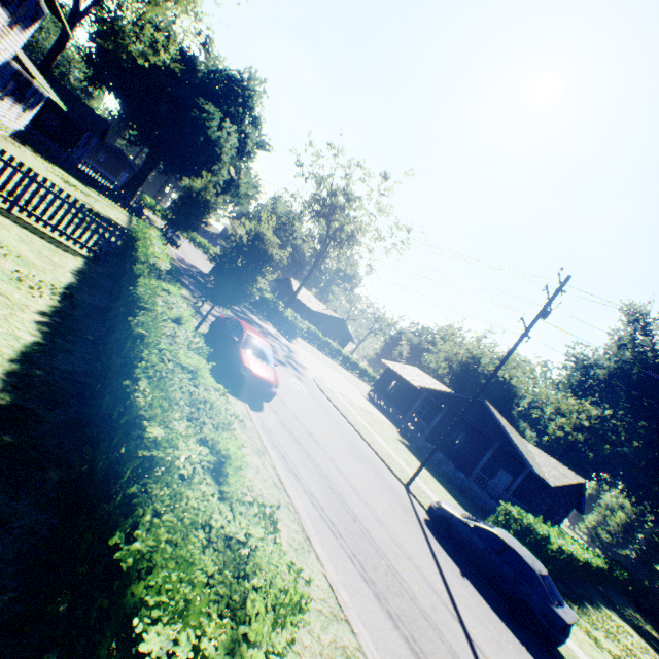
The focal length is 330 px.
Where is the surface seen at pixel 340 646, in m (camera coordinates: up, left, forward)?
(-4.38, -0.15, 4.56)

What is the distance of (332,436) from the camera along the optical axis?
13.9 meters

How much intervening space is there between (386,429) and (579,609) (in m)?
14.0

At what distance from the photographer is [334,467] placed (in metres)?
10.8

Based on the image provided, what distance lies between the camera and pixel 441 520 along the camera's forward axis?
39.7 ft

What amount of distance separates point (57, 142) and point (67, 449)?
42.7m

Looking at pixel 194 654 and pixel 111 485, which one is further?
pixel 111 485

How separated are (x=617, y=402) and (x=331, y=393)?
44459mm

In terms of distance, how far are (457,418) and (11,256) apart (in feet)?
53.4

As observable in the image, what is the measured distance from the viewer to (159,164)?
50.6 meters

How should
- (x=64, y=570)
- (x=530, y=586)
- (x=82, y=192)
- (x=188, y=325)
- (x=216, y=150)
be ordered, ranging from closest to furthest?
(x=64, y=570)
(x=188, y=325)
(x=530, y=586)
(x=82, y=192)
(x=216, y=150)

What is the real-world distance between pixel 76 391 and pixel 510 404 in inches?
2506

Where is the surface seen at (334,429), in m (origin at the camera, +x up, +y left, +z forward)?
(-4.58, -0.21, 15.05)

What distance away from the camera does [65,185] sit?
23.6 meters

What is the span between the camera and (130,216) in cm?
3481

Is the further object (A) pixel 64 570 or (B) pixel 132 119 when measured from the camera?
(B) pixel 132 119

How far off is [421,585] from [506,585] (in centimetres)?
437

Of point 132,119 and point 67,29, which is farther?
point 132,119

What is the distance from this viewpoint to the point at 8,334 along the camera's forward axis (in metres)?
5.70

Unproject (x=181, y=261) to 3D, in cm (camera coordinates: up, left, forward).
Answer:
(659, 1422, 3172)

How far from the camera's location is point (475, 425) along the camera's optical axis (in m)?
26.2

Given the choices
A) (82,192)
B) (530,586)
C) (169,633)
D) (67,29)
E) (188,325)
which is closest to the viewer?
(169,633)

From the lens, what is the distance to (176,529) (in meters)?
2.35
